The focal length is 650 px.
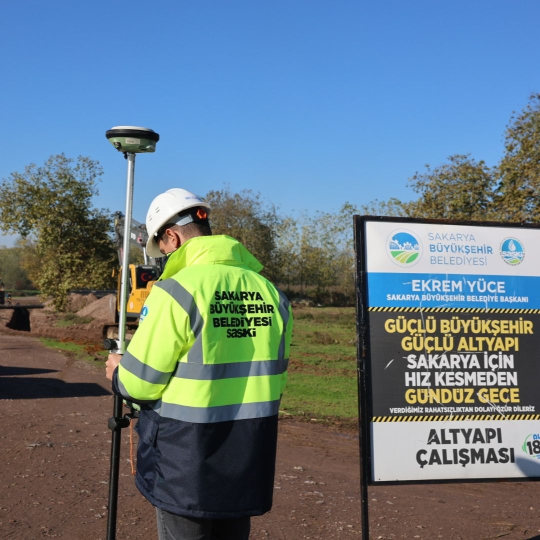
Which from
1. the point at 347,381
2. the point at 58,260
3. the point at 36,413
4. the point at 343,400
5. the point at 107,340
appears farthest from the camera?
the point at 58,260

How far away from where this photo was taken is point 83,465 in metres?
6.39

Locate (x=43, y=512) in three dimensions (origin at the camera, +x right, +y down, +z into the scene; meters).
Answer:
(-1.77, 1.89, 5.08)

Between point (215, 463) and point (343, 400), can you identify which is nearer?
point (215, 463)

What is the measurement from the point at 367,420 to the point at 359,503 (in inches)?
73.6

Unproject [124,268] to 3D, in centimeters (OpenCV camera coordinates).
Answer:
(-88, -1, 397)

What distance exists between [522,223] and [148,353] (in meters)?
2.93

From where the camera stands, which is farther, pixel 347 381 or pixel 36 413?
pixel 347 381

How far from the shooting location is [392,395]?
400 centimetres

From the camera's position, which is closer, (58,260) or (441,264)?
(441,264)

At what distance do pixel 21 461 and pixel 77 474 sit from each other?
78cm

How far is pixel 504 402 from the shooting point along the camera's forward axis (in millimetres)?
4164

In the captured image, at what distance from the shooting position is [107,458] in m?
6.70

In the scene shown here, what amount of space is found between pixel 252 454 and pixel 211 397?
12.6 inches

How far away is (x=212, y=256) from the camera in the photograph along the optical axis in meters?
2.79

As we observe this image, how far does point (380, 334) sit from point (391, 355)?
0.47ft

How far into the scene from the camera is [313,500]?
548cm

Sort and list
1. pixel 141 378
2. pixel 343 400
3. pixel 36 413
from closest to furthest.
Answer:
pixel 141 378, pixel 36 413, pixel 343 400

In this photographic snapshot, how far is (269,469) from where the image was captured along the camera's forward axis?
9.18 feet

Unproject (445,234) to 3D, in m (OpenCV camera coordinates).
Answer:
(1.13, -0.23, 4.21)

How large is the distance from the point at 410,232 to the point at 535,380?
4.15ft

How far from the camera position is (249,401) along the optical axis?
2709mm

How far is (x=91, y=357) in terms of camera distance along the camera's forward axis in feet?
55.2
